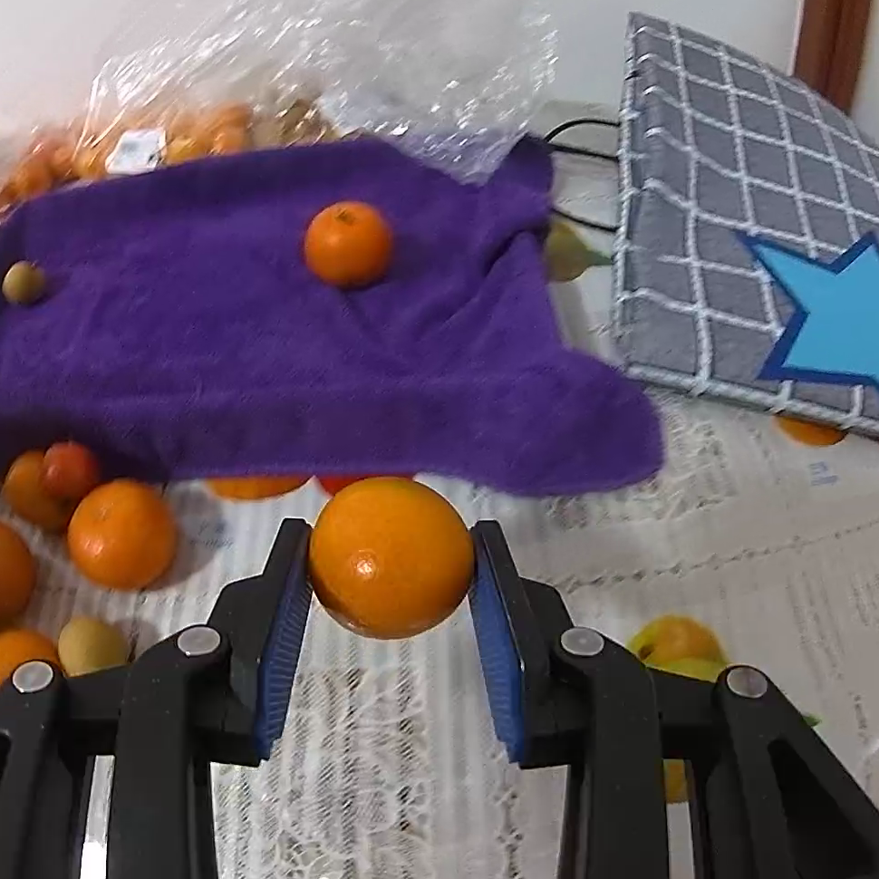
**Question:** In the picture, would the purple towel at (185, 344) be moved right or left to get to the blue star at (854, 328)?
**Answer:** right

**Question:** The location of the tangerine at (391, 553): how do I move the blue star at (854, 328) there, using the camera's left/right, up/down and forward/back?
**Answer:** left by 231 millimetres, down by 61 millimetres, back by 106 millimetres

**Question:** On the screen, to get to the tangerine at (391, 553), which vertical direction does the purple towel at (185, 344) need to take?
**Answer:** down

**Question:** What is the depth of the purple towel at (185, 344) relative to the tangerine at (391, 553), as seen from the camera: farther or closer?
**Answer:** farther

